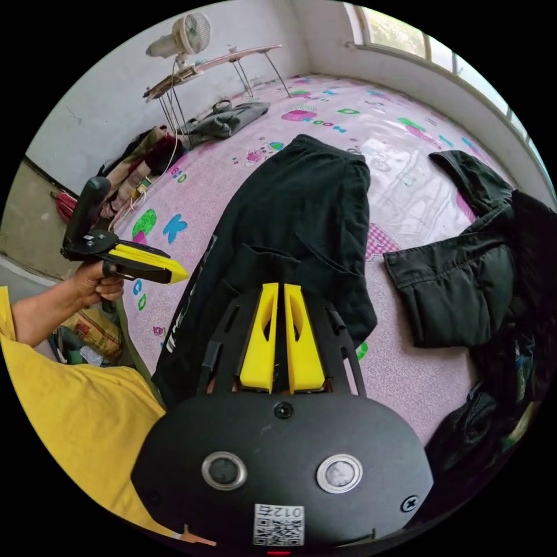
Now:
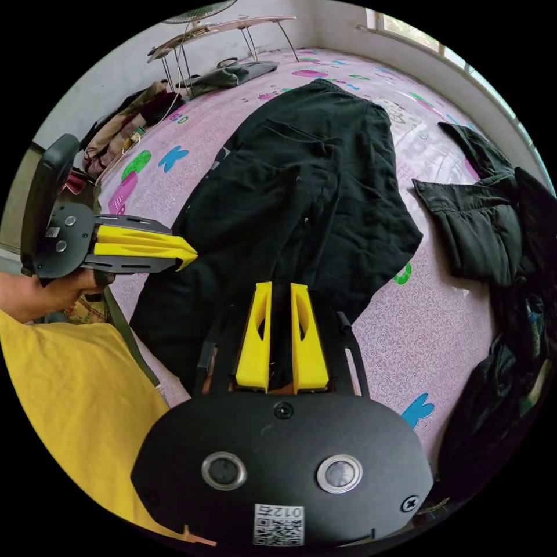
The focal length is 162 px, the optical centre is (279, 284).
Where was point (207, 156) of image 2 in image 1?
[202, 234]
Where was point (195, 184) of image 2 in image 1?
[194, 264]
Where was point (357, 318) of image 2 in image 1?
hidden
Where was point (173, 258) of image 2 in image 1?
moved
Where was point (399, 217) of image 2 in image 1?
[356, 307]
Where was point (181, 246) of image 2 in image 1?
moved
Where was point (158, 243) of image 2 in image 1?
moved
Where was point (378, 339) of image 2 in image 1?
hidden
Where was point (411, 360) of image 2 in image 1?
hidden
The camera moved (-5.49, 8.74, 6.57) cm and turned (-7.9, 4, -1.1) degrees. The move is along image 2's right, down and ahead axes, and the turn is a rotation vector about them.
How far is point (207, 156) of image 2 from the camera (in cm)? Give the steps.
In image 1: (202, 234)
Lens distortion: too large to triangulate
Depth ≈ 24.2 cm
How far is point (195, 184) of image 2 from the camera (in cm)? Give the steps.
In image 1: (194, 264)
Lens distortion: too large to triangulate
Depth ≈ 23.4 cm
